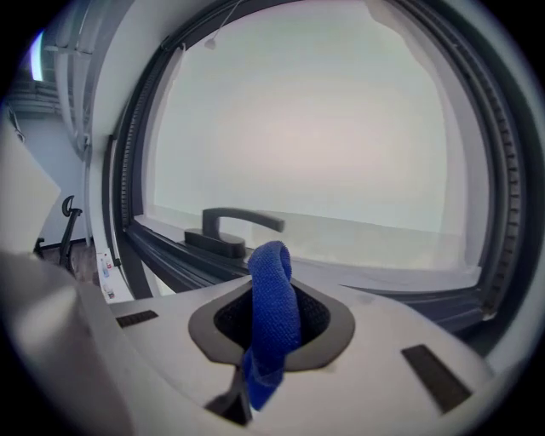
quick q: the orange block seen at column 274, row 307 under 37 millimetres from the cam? can't see any orange block
Give a pixel on any cloth, and its distance along the optical axis in mm. column 272, row 298, 63 millimetres
